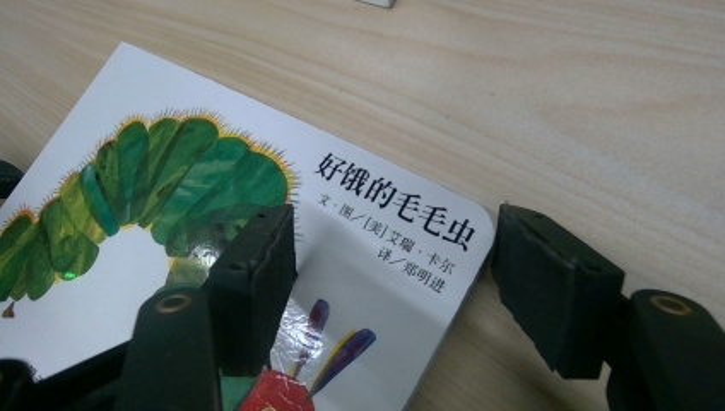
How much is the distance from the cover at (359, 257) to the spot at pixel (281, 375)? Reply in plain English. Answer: Measured point to point, the cover at (359, 257) and the spot at pixel (281, 375) are 4.2 centimeters apart.
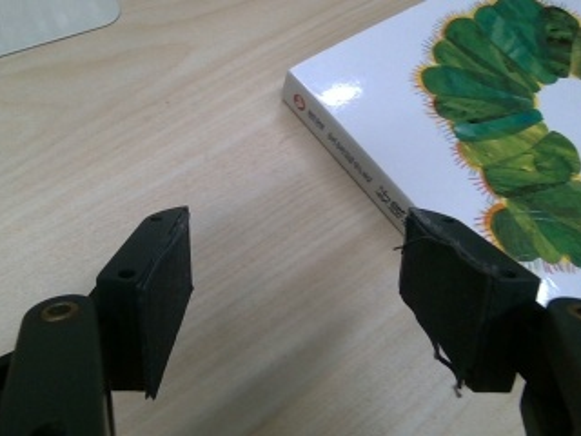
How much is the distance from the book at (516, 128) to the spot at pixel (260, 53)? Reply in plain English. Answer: Measured point to point, the book at (516, 128) and the spot at pixel (260, 53) are 10.4 centimeters apart.
